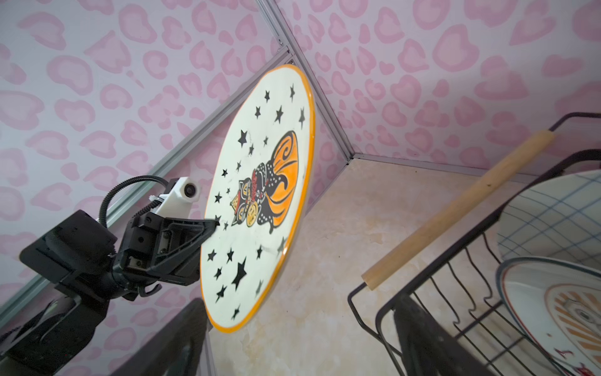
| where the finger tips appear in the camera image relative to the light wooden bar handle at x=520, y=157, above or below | below |
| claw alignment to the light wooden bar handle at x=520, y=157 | right by 23.8 cm, then up by 1.6 cm |
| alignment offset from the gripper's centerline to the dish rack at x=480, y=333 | right by 26.0 cm, then down by 21.7 cm |
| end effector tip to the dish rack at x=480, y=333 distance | 35.8 cm |
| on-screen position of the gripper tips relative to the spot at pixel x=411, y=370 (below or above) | above |
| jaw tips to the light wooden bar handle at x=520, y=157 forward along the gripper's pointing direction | 14.9 cm |
